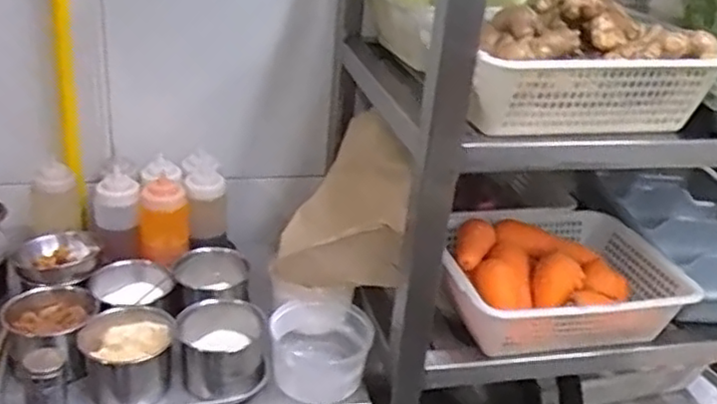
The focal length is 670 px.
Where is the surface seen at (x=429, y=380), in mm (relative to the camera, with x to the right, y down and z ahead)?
(98, 248, 949)

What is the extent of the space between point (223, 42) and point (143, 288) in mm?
552

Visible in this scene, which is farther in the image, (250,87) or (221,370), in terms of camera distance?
(250,87)

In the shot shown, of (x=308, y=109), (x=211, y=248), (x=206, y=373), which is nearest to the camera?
(x=206, y=373)

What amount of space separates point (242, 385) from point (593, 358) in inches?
20.05

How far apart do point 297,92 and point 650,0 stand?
2.206ft

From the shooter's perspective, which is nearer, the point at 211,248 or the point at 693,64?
the point at 693,64

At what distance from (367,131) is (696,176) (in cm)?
67.8

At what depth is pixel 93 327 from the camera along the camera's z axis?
885mm

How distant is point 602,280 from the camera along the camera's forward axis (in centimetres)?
100.1

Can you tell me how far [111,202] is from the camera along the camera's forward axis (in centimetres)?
102.0

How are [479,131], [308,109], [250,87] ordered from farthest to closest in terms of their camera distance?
[250,87] → [308,109] → [479,131]

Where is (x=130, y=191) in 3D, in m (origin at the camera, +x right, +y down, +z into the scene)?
(-0.353, -0.017, 1.030)

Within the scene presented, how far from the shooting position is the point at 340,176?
3.671 ft

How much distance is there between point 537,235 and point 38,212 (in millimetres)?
781

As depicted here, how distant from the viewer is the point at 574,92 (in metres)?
0.793

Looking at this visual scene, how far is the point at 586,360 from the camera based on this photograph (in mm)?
1006

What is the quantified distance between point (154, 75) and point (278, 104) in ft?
0.819

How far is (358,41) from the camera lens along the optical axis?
1.203m

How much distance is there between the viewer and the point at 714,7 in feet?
2.953

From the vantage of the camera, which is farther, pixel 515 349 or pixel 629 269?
pixel 629 269

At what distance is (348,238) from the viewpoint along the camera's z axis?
0.932 meters

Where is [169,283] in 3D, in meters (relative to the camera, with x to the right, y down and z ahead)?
(-0.285, 0.123, 1.006)
